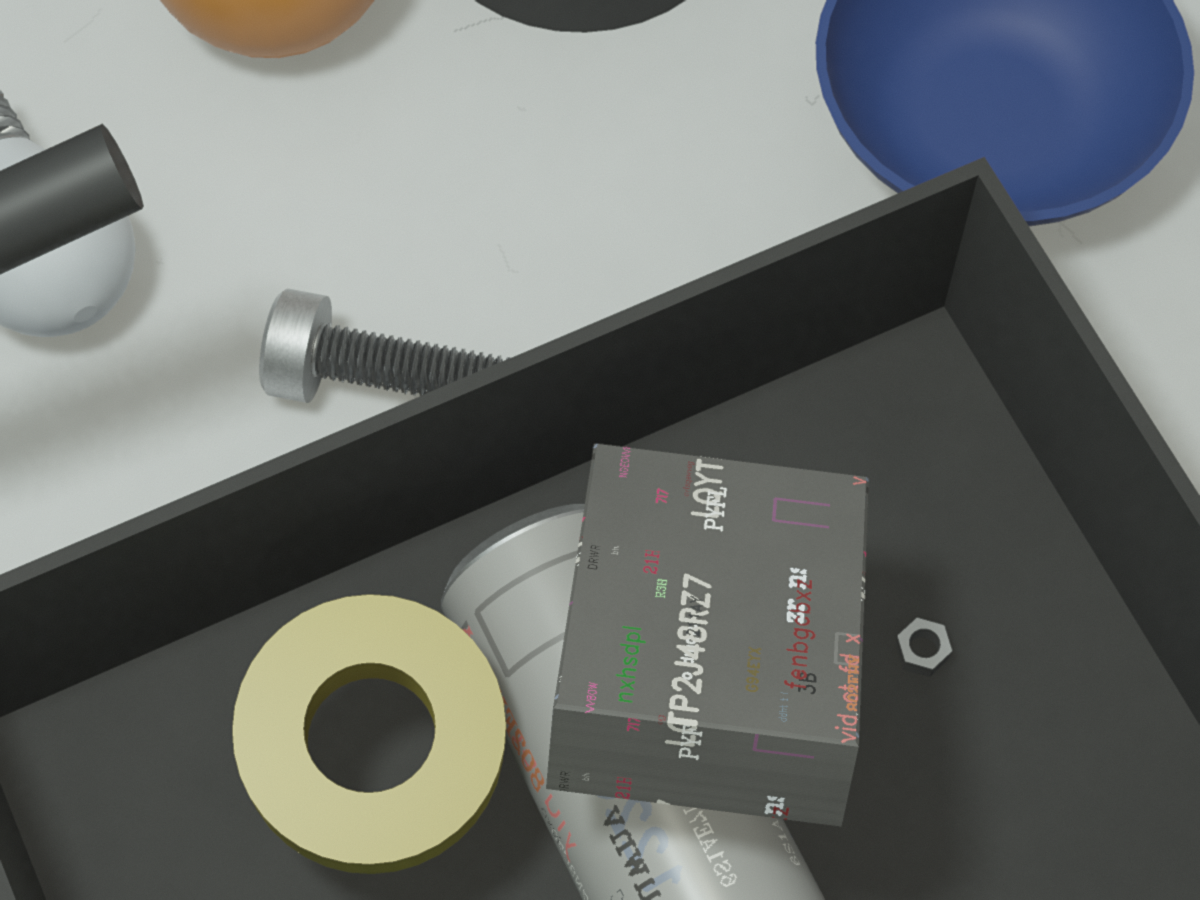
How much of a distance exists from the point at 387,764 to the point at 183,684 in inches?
2.34

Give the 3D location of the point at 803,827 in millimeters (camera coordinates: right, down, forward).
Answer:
(53, 98, 654)

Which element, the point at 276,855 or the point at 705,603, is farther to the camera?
the point at 276,855

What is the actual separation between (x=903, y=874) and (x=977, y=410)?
0.136 metres

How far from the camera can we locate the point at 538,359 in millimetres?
631

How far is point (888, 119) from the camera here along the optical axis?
743 mm

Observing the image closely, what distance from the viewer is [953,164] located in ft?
2.422

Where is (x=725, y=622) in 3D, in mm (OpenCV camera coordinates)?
(29, 39, 576)

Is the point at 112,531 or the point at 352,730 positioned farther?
the point at 352,730

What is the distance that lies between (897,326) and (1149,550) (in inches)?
4.22

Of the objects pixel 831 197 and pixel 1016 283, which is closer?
pixel 1016 283

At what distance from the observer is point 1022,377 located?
684 mm

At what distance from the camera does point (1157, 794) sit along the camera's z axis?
0.658 m

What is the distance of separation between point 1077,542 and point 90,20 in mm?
334

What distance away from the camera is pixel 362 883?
0.648 metres

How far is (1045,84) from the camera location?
0.750m

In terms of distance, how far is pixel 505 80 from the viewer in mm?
755

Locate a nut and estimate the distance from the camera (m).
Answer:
(925, 632), 0.673 m

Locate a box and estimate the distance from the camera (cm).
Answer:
(714,637), 57.2 cm
